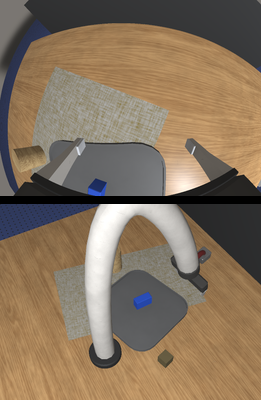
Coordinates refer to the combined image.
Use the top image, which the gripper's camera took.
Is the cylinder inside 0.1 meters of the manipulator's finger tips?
No.
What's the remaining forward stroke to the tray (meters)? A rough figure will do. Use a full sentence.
The forward distance from the fingertips along the gripper's axis to the tray is 0.05 meters.
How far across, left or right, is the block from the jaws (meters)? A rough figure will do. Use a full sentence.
The side offset from the fingertips to the block works out to 0.06 meters left.
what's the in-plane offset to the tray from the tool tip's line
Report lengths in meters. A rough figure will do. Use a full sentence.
For a straight-on approach to the tray, shift the end effector 0.03 meters left and 0.09 meters down.
